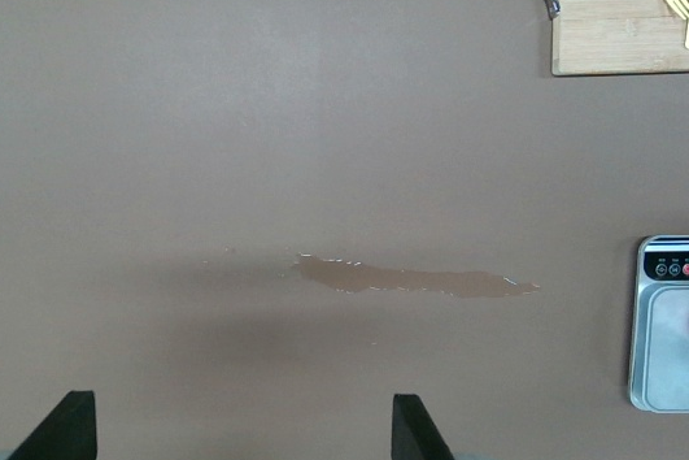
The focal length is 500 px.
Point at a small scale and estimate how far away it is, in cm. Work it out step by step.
Position in the image: (658, 368)
Edge pixels: (659, 235), (659, 411)
Apparent span = 411 - 235 = 176 px
Actual span ≈ 19.6 cm
Distance from the camera = focal length * actual span / apparent span = 500 * 19.6 / 176 = 55.7 cm
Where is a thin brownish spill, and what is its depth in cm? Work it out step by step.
Position in the image: (349, 277)
Edge pixels: (298, 270), (529, 293)
Apparent span = sqrt((529 - 298)^2 + (293 - 270)^2) = 232 px
Actual span ≈ 26.7 cm
Distance from the camera = focal length * actual span / apparent span = 500 * 26.7 / 232 = 57.5 cm
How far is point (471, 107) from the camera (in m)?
0.55
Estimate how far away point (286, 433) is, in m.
0.60
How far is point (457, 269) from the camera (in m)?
0.57
